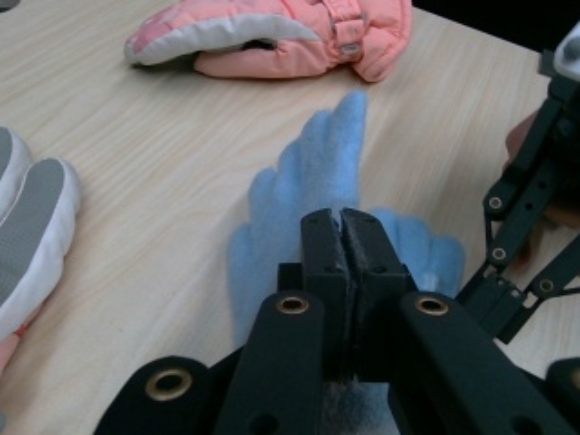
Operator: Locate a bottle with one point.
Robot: I can't see the bottle here.
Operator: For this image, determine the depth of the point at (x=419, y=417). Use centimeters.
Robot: 6.6 centimetres.
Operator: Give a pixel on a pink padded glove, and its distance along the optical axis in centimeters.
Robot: (x=281, y=35), 26.4 centimetres
